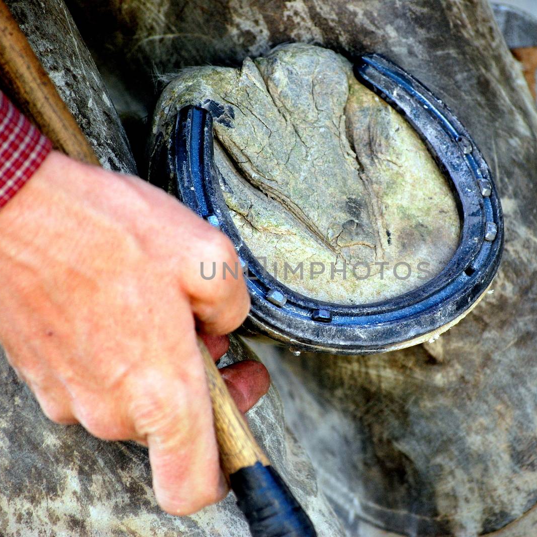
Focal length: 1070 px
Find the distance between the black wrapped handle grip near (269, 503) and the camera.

Its depth is about 384 mm.

